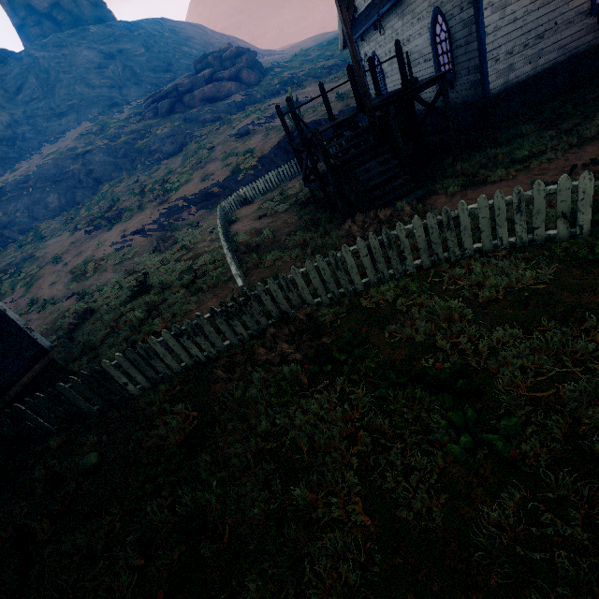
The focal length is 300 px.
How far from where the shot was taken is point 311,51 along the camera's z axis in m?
50.7

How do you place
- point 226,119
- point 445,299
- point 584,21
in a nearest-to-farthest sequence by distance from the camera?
point 445,299 < point 584,21 < point 226,119

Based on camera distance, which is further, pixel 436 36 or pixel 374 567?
pixel 436 36

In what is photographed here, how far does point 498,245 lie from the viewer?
16.4 feet

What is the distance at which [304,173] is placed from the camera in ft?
34.1

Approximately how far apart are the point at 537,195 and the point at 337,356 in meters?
3.75

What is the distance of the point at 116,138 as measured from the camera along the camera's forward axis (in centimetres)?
3959

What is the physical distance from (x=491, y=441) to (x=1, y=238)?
4685cm

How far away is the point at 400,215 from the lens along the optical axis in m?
7.19

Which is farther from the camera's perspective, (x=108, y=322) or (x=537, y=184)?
(x=108, y=322)

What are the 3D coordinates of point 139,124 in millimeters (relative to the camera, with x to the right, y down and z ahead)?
(-21529, -23549, 40406)

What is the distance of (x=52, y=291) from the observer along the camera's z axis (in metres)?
20.6

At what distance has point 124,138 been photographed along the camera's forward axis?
3906 centimetres

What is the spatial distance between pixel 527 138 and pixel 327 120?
57.4 ft

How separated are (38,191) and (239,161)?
30396 millimetres

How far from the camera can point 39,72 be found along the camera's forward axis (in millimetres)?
50156

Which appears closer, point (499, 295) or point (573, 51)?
point (499, 295)

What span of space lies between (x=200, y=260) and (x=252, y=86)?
133ft

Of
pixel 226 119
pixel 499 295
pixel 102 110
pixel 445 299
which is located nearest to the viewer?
pixel 499 295

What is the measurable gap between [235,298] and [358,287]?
2.36m

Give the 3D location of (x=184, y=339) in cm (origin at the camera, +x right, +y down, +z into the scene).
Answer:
(-221, 77, 578)

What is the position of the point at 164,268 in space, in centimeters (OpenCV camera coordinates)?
(-618, -143, 1370)

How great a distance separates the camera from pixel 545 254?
4.47 m
